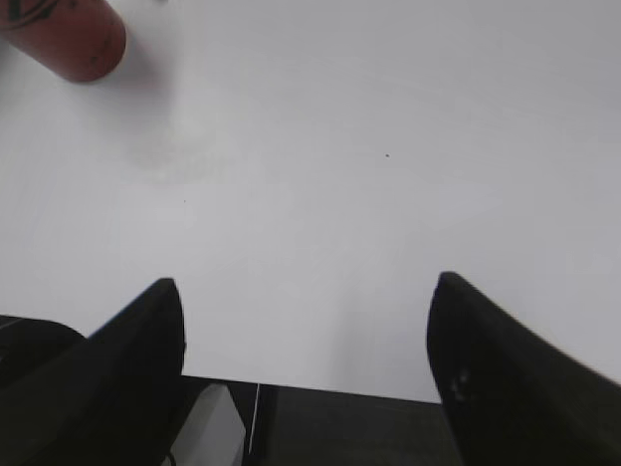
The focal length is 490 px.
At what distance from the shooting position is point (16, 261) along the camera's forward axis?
1.035 ft

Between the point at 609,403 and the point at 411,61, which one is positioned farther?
the point at 411,61

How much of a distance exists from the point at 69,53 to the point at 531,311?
0.322 m

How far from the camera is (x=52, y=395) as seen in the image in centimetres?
7.3

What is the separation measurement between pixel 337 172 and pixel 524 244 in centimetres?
13.1

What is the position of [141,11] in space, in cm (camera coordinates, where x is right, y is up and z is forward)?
(-11.2, 14.7, 32.2)

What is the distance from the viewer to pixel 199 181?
31.9 cm

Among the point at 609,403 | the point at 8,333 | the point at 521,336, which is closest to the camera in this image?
the point at 609,403

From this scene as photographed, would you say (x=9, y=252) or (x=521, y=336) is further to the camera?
(x=9, y=252)

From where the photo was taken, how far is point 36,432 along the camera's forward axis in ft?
0.210

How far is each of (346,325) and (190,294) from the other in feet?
0.336

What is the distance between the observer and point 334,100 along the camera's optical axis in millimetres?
322

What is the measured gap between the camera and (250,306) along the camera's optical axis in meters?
0.316

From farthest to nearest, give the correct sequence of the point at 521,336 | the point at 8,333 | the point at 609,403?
the point at 8,333
the point at 521,336
the point at 609,403

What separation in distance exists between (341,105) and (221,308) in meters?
0.155

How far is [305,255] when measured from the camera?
1.045 feet

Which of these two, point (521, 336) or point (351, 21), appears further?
point (351, 21)

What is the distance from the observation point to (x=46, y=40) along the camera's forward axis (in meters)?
0.257

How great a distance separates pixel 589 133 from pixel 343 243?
17.9 cm

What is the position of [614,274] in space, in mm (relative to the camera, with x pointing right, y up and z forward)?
(198, -27, 322)

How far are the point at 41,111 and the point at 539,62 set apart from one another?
33.1 centimetres

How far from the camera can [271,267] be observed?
31.8 centimetres

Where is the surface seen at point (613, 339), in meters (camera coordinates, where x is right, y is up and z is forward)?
(0.196, -0.068, 0.320)
